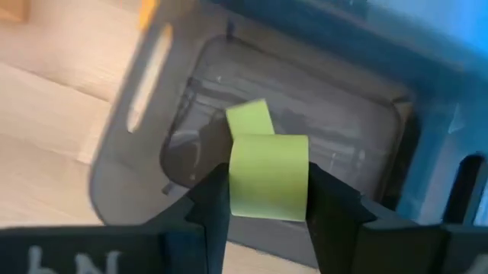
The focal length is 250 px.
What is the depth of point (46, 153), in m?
0.174
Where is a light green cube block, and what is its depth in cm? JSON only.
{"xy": [268, 176], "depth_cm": 9.6}
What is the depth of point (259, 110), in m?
0.177
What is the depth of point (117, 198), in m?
0.176
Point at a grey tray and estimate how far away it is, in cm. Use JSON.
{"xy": [145, 137], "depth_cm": 18.0}
